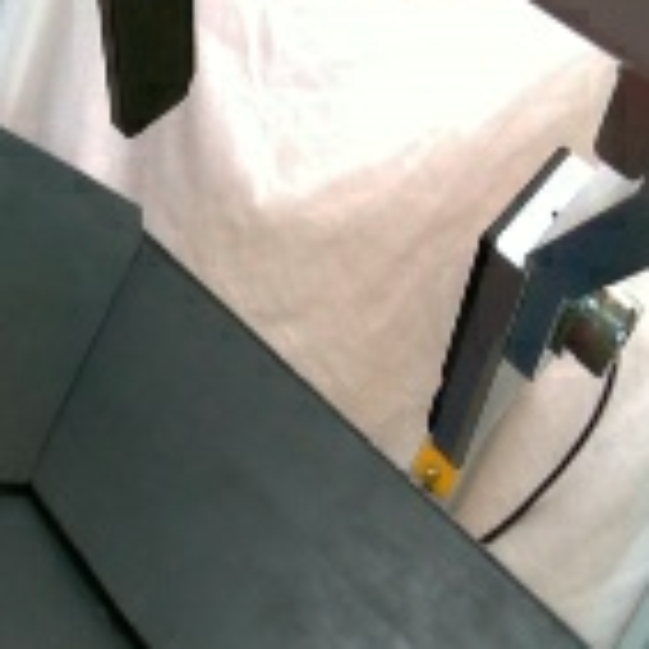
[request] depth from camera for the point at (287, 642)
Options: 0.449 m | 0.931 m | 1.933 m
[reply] 0.449 m
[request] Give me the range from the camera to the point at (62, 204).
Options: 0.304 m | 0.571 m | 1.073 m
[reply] 0.571 m
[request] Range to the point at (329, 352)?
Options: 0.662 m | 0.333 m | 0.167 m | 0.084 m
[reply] 0.662 m
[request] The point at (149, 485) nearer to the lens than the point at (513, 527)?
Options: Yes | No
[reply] Yes
